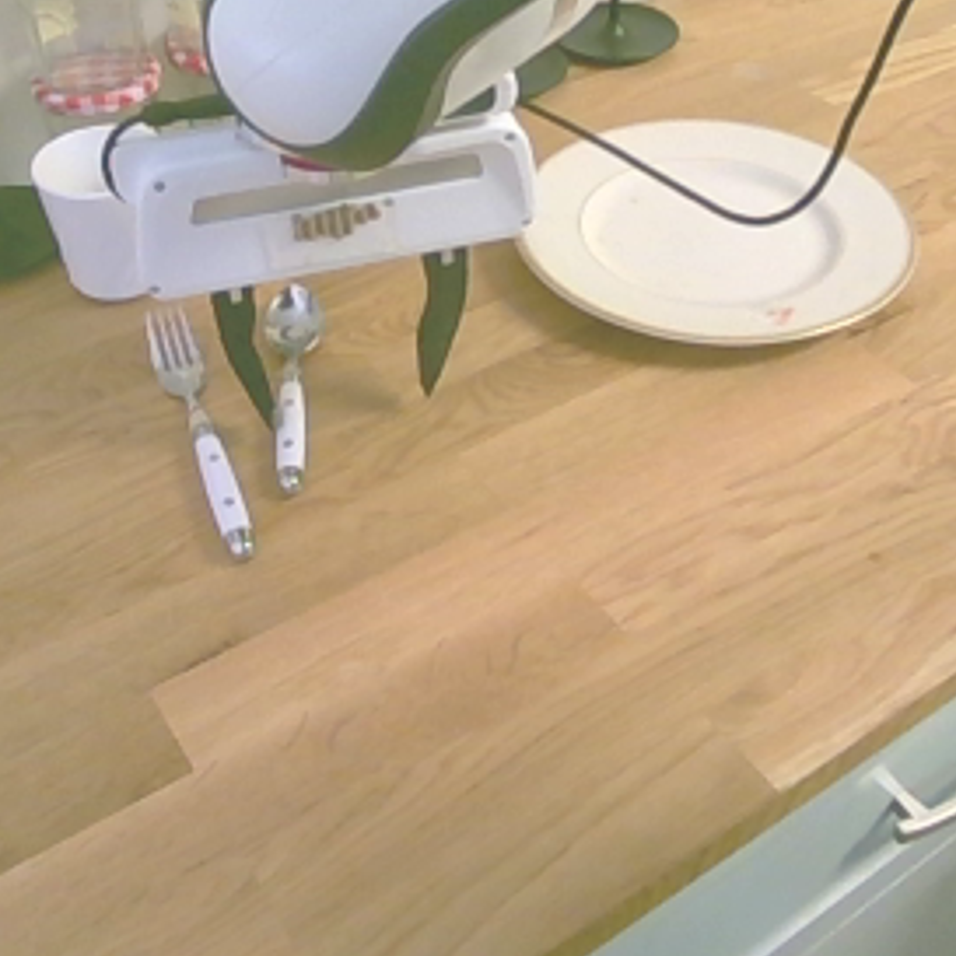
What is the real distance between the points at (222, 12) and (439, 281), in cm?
26.4
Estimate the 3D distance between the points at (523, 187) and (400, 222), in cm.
6.3
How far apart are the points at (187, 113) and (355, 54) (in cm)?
19.8
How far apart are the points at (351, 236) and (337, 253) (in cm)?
1.1
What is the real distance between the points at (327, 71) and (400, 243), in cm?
22.9
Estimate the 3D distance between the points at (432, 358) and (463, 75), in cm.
27.6
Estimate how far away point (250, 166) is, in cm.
63.7
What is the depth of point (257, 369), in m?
0.710
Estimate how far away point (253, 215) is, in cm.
65.2
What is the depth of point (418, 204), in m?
0.674
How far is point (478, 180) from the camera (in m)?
0.676
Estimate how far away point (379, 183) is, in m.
0.664
